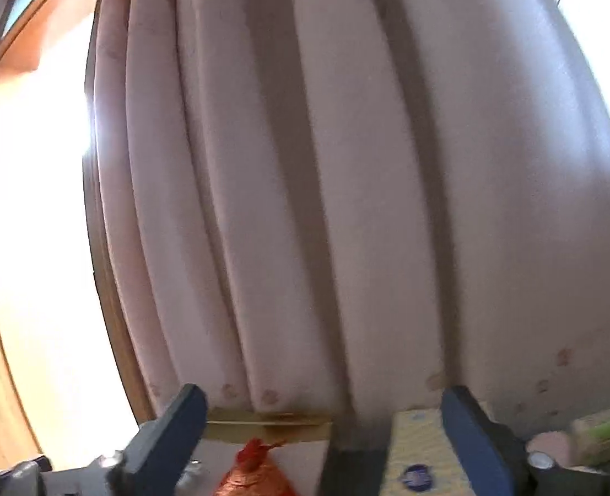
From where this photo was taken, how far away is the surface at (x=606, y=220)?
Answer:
202 mm
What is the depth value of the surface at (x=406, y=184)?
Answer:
251 mm
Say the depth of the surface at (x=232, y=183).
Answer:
273 mm
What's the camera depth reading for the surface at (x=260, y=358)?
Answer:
304 mm
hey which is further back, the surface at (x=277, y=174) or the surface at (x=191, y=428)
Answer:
the surface at (x=277, y=174)
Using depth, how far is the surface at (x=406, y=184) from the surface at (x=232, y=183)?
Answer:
138 mm
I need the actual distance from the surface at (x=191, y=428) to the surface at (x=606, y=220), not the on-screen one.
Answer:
323 mm
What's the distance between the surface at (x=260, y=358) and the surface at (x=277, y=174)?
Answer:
167 mm
